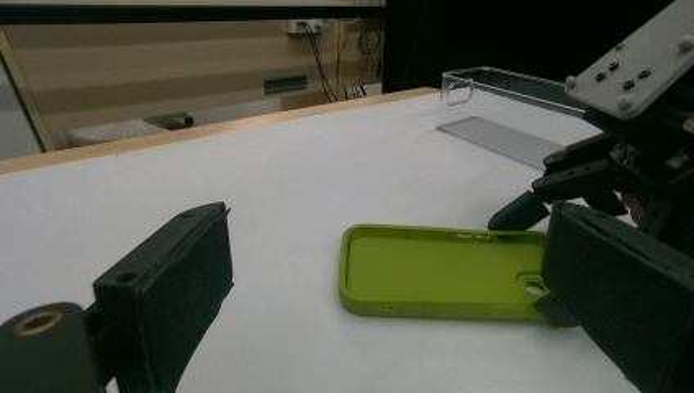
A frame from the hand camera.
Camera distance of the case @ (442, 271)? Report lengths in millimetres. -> About 234 millimetres.
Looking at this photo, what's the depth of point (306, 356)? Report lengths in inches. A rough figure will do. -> About 7 inches.
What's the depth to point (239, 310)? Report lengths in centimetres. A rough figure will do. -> About 20 centimetres.
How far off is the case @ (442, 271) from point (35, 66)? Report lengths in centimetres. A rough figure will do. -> About 140 centimetres.
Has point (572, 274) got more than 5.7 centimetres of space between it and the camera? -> Yes.
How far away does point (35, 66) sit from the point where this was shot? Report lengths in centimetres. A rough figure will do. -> About 108 centimetres.
